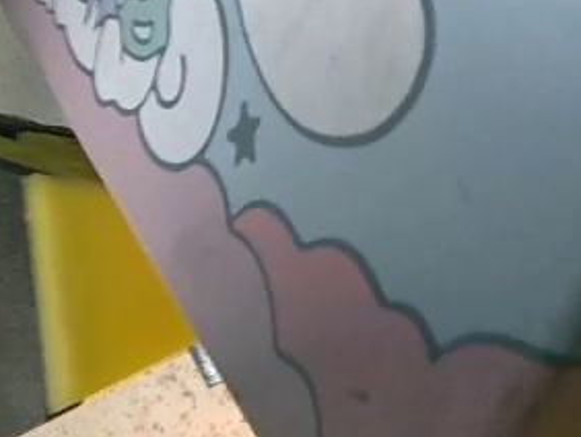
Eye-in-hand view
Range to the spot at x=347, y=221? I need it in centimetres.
6.2 centimeters.
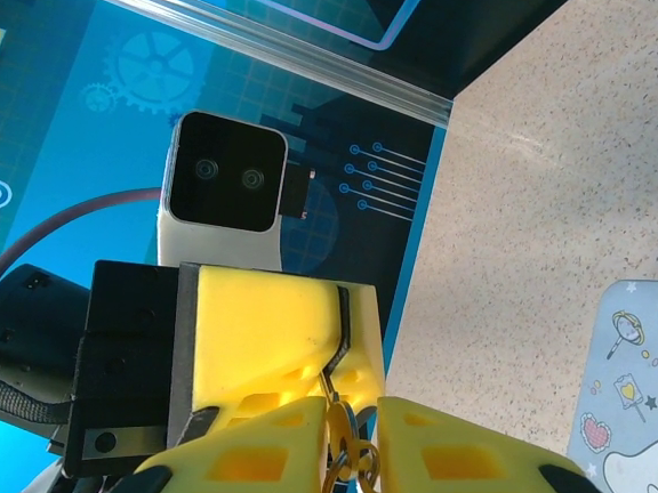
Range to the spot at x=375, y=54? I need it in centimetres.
74.1 centimeters.
